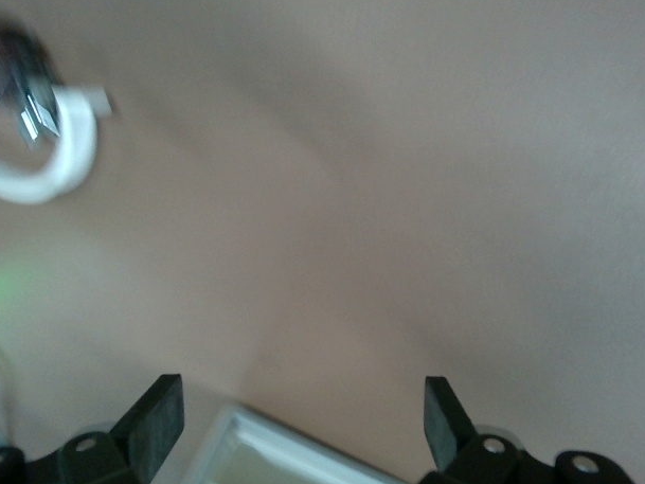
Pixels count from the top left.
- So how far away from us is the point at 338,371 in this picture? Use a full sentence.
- The point at 338,371 sits 0.388m from the camera.
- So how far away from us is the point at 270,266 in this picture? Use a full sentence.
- The point at 270,266 sits 0.354m from the camera.
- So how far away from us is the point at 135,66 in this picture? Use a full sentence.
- The point at 135,66 sits 0.307m from the camera.
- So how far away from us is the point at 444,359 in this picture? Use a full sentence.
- The point at 444,359 sits 0.352m from the camera.
